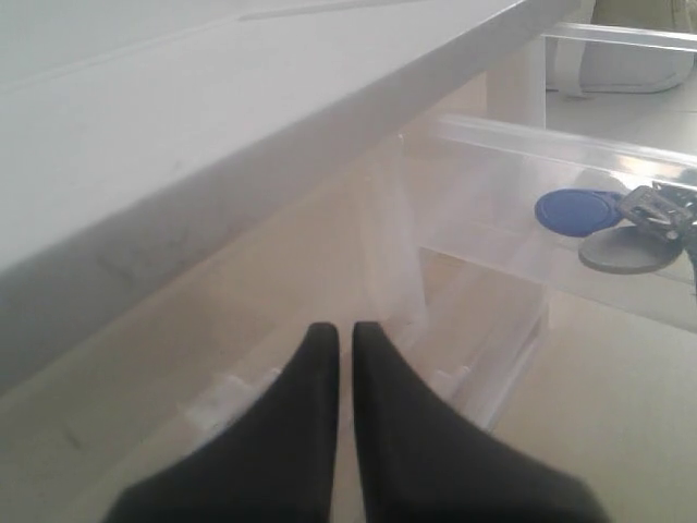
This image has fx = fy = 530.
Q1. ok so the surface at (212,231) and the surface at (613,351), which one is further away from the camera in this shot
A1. The surface at (613,351)

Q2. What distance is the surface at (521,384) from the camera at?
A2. 34.7 cm

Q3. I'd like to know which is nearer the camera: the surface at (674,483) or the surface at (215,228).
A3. The surface at (215,228)

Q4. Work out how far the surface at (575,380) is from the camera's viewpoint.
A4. 34.0 cm

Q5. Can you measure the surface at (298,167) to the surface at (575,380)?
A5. 29.1 cm

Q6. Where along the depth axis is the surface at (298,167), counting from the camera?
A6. 11.8 cm

